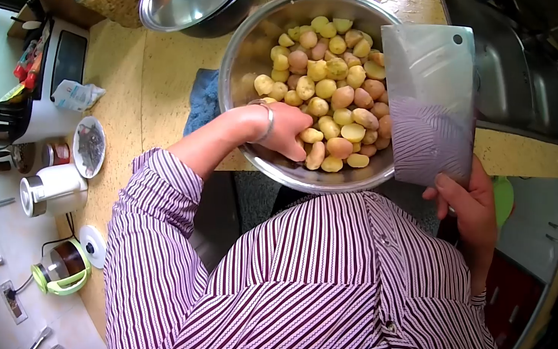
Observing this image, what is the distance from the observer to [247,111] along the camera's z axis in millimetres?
293

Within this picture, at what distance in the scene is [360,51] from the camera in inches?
13.47

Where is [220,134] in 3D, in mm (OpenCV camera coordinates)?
(-73, -50, 281)

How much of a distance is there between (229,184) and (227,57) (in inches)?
35.19

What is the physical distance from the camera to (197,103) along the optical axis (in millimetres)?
451

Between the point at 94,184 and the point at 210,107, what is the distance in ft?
1.472

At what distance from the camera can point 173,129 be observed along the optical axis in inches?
18.76

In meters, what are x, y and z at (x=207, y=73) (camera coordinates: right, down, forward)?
(-0.153, -0.215, 0.448)

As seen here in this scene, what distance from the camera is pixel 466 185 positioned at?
0.205 m

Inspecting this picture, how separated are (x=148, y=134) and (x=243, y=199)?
0.821 metres

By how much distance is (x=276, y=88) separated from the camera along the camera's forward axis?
1.327ft

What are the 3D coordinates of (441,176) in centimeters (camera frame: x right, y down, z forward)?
(18.8, 0.1, 22.2)

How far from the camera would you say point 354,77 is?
13.62 inches

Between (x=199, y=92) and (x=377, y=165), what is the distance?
376 millimetres

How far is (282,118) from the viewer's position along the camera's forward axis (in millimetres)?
310

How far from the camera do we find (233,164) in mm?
466
